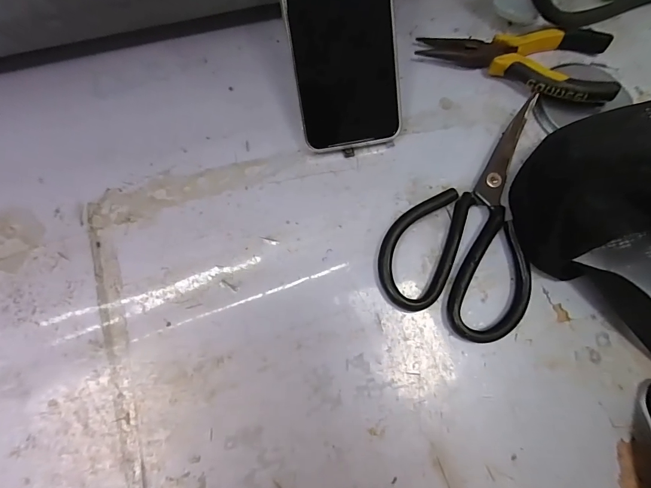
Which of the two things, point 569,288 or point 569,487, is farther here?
point 569,288

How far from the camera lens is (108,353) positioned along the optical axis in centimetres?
23.9

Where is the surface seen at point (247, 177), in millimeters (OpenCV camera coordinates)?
(-60, -51, 276)

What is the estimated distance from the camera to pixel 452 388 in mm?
239

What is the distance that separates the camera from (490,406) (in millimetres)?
236

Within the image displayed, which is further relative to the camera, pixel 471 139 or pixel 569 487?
pixel 471 139

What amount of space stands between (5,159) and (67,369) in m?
0.167

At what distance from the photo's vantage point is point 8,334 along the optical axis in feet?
0.784

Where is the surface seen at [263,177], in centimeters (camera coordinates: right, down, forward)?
(-4.8, -5.1, 27.7)

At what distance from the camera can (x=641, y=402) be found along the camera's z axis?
23.8cm

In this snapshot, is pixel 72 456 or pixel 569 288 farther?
pixel 569 288

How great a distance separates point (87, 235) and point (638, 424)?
39.7 centimetres

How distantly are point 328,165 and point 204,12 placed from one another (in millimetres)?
154

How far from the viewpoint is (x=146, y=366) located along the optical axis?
237 mm

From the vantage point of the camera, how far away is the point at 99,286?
0.251 m

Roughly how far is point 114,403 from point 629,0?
1.753 ft

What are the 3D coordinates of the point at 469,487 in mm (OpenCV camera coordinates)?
(89, 151, 223)

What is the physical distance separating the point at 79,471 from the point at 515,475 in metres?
0.268

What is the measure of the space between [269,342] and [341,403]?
6.2 cm

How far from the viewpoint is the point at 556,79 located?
11.23 inches

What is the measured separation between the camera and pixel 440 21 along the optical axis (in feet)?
1.055
